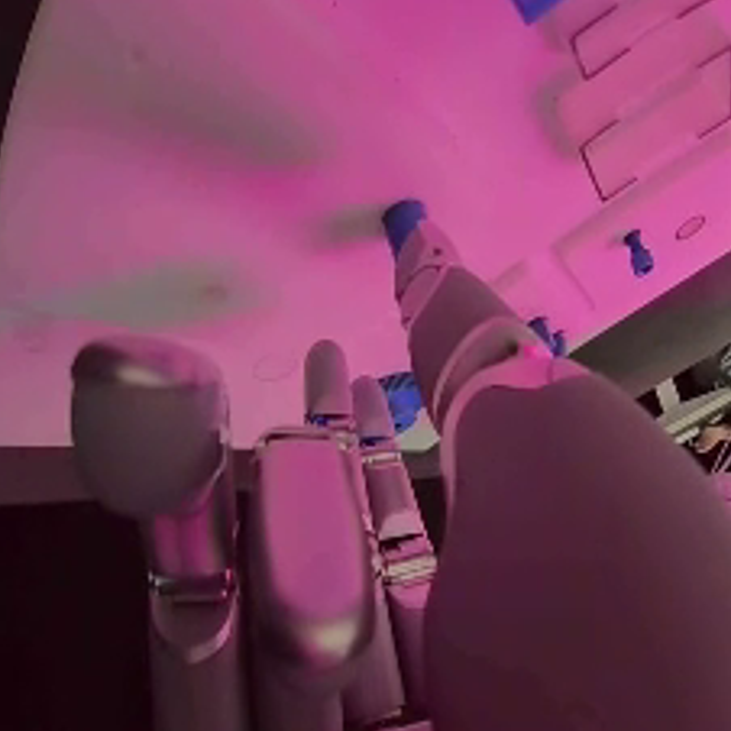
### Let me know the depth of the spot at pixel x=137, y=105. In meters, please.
The spot at pixel x=137, y=105 sits about 0.106 meters away.

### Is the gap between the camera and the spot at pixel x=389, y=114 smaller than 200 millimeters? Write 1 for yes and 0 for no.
1

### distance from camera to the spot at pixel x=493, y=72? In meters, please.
I'd say 0.130 meters.

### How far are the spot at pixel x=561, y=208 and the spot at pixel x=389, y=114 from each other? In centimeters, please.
Straight line: 10.3 centimeters.

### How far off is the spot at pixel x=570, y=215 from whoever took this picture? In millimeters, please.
I'd estimate 198 millimeters.

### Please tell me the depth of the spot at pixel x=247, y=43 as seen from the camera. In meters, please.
That's 0.106 meters.

